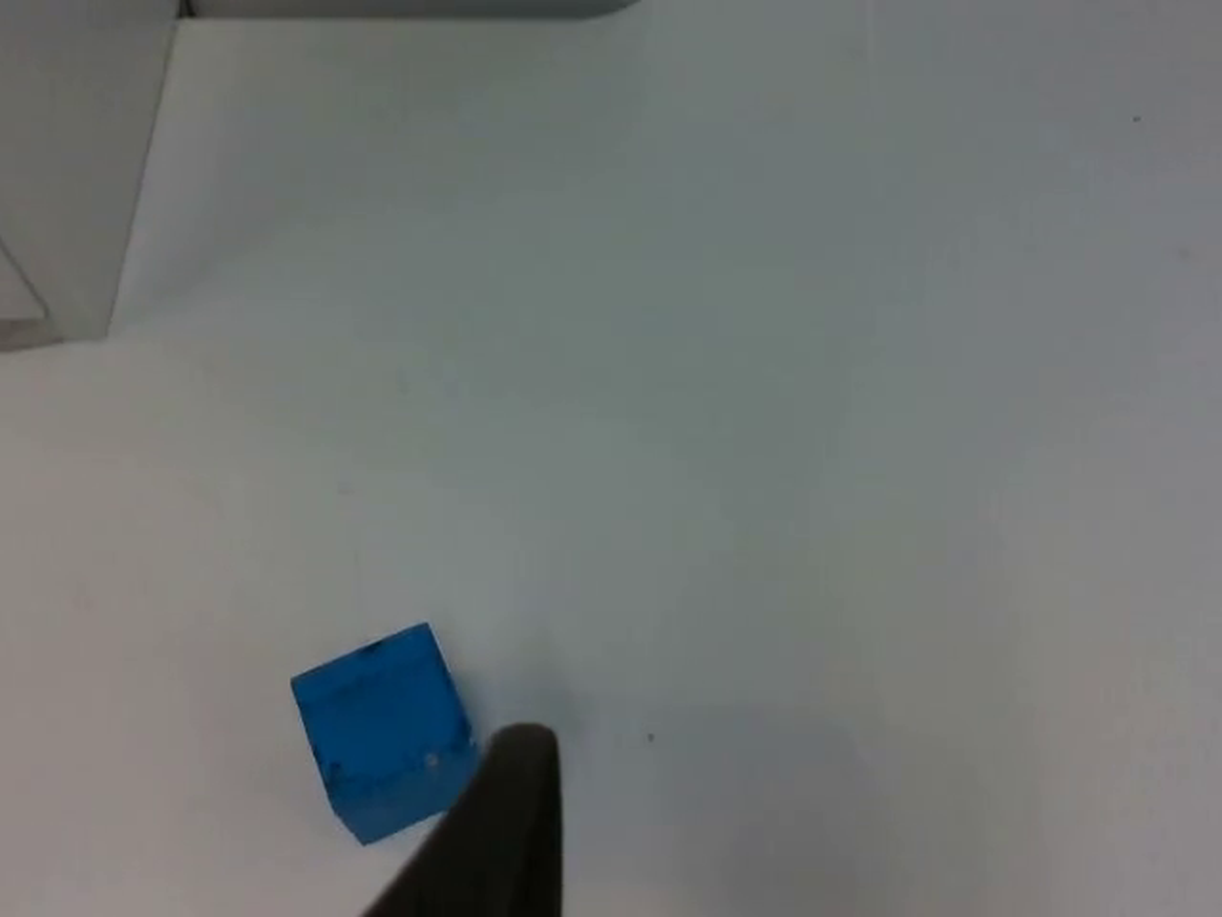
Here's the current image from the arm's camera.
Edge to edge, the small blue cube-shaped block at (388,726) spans 2.0 inches.
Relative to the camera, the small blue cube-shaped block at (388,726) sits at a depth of 15.2 inches.
